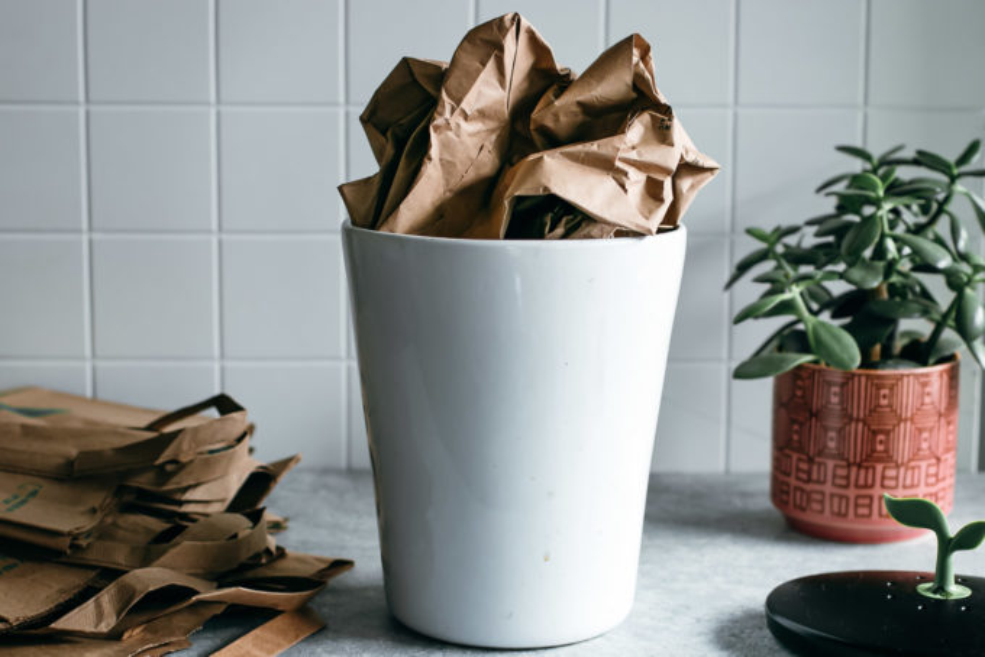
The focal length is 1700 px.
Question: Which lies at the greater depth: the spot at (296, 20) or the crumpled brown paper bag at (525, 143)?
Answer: the spot at (296, 20)

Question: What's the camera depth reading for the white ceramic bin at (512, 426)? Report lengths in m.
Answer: 1.03 metres

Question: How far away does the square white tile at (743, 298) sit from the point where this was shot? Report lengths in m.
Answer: 1.42 metres

